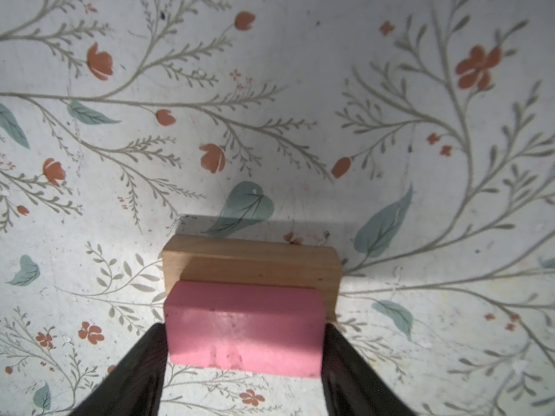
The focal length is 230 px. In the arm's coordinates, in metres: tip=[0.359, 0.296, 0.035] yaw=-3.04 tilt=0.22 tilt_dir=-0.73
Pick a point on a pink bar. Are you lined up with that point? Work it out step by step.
Pink bar: at (244, 324)
Spot straight below the gripper: (241, 336)
Error right in the picture ≈ 0.002 m
Error up in the picture ≈ 0.010 m
Picture right, in the arm's axes = (cos(yaw), sin(yaw)) = (cos(-3.04), sin(-3.04)) = (-0.995, -0.101)
Picture up, in the arm's axes = (-sin(yaw), cos(yaw)) = (0.101, -0.995)
Move = error right * picture right + error up * picture up = 0.002 * (-0.995, -0.101) + 0.010 * (0.101, -0.995) = (-0.001, -0.010) m
Goal = tip + move = (0.359, 0.296) + (-0.001, -0.010) = (0.358, 0.286) m
Length of the move = sqrt((-0.001)^2 + (-0.010)^2) = 0.010 m
Lined up (within 0.02 m)? 0.010 < 0.02, so yes
